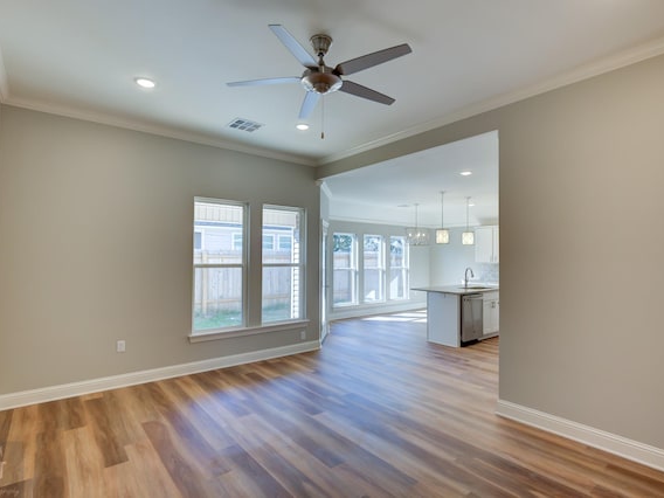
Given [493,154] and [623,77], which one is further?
[493,154]

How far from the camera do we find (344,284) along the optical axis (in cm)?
895

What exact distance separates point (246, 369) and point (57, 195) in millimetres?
2821

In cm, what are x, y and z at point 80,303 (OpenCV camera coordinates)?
(-260, 56, 374)

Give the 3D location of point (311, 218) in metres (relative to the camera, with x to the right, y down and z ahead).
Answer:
(-0.32, -0.48, 5.64)

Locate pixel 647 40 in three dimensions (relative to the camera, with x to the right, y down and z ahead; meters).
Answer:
(2.12, -1.41, 2.44)

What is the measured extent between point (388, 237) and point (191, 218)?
6.25 meters

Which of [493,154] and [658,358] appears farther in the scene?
[493,154]

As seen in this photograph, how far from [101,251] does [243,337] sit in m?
2.01

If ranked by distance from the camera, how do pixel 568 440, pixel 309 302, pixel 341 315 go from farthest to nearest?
pixel 341 315
pixel 309 302
pixel 568 440

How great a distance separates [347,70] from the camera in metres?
2.20

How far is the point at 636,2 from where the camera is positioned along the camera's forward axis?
2.08 m

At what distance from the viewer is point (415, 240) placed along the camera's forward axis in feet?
26.2

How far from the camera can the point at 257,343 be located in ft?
16.5

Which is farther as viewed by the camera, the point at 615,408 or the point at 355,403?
the point at 355,403

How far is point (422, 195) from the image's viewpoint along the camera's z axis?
7.68 metres

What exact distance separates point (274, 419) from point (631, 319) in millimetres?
2892

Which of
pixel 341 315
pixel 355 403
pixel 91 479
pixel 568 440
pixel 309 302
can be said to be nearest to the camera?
pixel 91 479

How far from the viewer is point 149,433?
2907 millimetres

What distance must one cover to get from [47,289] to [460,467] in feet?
13.1

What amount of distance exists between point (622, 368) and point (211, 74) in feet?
12.7

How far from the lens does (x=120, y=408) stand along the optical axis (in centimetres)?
338

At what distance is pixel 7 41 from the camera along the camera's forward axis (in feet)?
8.28
